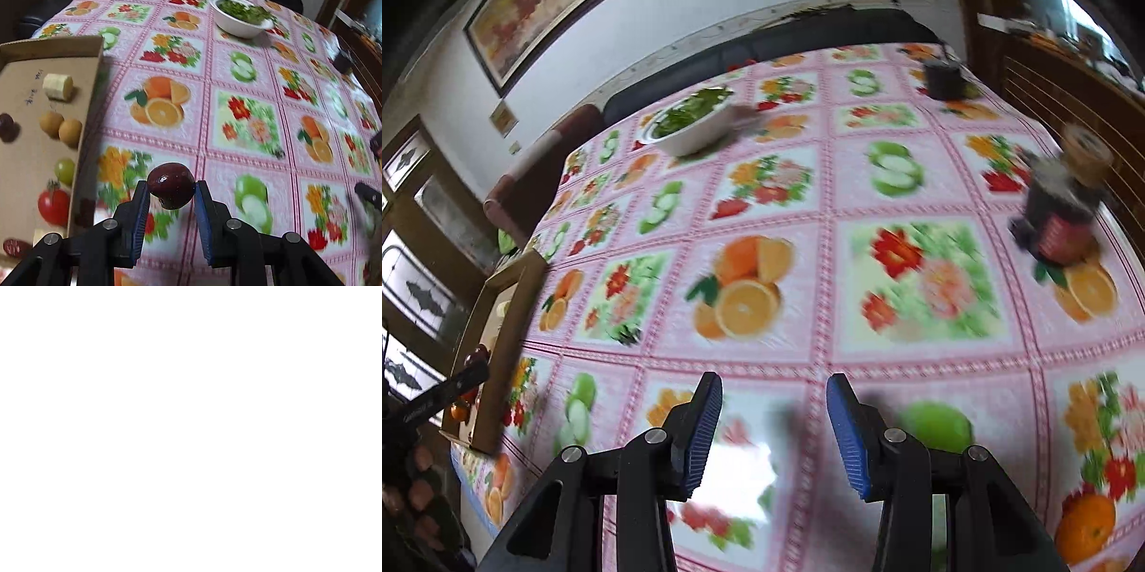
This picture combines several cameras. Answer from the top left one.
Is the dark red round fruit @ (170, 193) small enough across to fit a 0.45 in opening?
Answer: no
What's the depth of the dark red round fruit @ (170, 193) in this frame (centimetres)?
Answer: 11.2 cm
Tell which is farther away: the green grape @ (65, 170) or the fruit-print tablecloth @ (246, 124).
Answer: the fruit-print tablecloth
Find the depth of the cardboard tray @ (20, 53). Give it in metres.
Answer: 0.242 m
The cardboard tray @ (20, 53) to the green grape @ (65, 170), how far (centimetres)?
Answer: 24.7 cm
